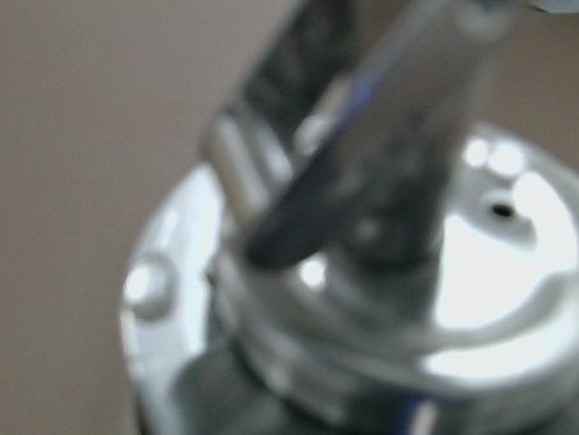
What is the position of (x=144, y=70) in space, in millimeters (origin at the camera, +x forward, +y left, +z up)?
(373, 92, 93)

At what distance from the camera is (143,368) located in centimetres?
22.3

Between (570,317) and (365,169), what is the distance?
11.0 cm

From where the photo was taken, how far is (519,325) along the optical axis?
0.190 metres

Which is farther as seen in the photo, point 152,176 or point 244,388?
point 152,176

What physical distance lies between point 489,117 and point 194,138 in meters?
0.180

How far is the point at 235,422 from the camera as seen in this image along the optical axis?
193mm

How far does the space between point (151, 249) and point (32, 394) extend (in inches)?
3.15

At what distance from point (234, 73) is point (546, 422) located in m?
0.273

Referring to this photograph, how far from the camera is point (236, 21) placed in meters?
0.422

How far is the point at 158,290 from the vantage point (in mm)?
248

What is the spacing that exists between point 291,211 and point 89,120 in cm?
22.4

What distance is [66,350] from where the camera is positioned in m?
0.238

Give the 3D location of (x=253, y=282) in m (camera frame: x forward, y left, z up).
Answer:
(0.193, 0.012, -0.021)

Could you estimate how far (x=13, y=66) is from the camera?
0.364 metres

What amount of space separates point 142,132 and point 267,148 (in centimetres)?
16.2

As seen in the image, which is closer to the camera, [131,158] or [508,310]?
[508,310]

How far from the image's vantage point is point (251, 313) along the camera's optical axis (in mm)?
193

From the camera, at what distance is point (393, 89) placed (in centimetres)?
12.8

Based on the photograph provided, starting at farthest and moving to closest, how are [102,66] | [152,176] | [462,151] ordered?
[102,66] → [152,176] → [462,151]

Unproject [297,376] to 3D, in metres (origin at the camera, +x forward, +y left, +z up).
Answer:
(0.182, -0.003, -0.050)

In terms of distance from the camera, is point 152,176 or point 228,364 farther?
point 152,176

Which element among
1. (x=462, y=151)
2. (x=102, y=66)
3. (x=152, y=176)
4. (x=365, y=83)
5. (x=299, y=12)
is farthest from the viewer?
(x=102, y=66)
